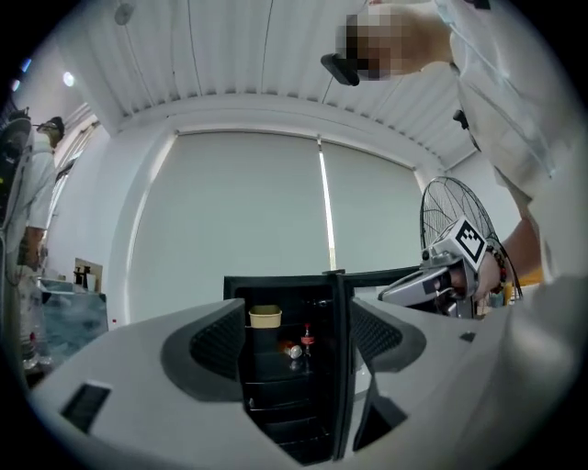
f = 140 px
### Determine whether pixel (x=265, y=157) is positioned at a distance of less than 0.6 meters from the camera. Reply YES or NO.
NO.

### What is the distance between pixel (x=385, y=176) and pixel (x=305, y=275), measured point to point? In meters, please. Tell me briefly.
The distance of pixel (x=385, y=176) from pixel (x=305, y=275) is about 2.0 meters.

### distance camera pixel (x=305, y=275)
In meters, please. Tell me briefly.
Pixel (x=305, y=275) is at a depth of 0.5 meters.

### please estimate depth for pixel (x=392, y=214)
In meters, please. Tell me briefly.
The z-distance from the camera to pixel (x=392, y=214) is 1.5 meters.

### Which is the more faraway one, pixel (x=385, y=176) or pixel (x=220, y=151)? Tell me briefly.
For pixel (x=385, y=176) versus pixel (x=220, y=151), the deeper object is pixel (x=385, y=176).

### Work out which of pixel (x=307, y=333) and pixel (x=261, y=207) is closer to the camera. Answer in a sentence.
When pixel (x=307, y=333) and pixel (x=261, y=207) are compared by distance to the camera, the closer is pixel (x=307, y=333).

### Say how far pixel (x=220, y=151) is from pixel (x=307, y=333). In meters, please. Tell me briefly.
distance from pixel (x=220, y=151) to pixel (x=307, y=333) is roughly 1.8 meters

